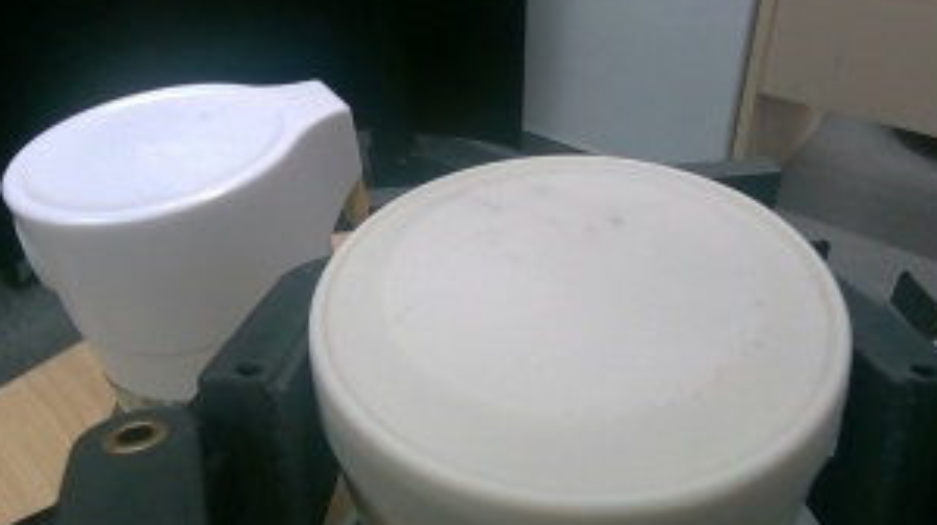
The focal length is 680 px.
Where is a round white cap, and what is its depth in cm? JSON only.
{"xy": [582, 335], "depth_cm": 7.2}
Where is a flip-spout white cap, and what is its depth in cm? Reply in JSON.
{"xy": [182, 217], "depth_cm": 12.4}
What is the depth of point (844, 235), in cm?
160.7
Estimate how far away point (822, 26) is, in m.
1.233
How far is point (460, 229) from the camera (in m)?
0.088
